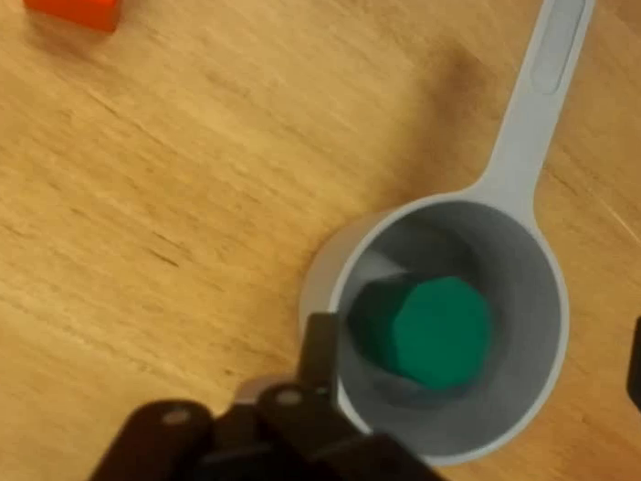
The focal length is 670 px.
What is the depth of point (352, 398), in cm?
23.1
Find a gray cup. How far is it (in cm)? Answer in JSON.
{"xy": [462, 234], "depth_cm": 24.8}
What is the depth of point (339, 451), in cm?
9.8
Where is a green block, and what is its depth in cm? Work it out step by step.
Location: (417, 318)
Opposite edges: (418, 382), (420, 278)
Apparent size = √((420 - 418)² + (382 - 278)²) = 104 px
Actual size ≈ 3.4 cm
Distance = focal length × actual size / apparent size = 670 × 3.4 / 104 = 21.9 cm
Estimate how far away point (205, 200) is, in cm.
24.0
